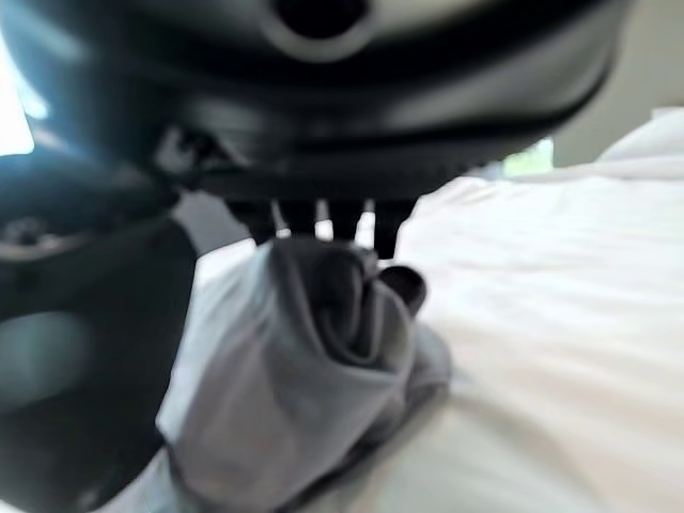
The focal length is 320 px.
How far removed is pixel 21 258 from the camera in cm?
5.3

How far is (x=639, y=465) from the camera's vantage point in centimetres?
10.6

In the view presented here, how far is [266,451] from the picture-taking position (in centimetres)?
8.9

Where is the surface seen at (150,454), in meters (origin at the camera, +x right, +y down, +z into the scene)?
(-0.045, 0.044, 0.075)

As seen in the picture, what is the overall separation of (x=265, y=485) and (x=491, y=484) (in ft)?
0.261

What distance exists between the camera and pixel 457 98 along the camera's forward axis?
53 mm

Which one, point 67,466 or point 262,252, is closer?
point 67,466

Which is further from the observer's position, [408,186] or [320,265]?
[320,265]

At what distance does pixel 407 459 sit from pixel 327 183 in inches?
4.50

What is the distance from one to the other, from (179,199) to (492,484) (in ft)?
0.440

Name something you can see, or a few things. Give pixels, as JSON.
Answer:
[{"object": "garment", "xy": [309, 397]}]

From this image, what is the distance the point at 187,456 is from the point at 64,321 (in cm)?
5.2

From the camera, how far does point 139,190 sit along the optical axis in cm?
6.2

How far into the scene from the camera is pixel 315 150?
63 millimetres

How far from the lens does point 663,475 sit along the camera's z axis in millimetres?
102

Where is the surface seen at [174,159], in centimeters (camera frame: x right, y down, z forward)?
(-3.2, -2.1, 6.2)

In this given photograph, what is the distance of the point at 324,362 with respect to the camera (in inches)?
3.69
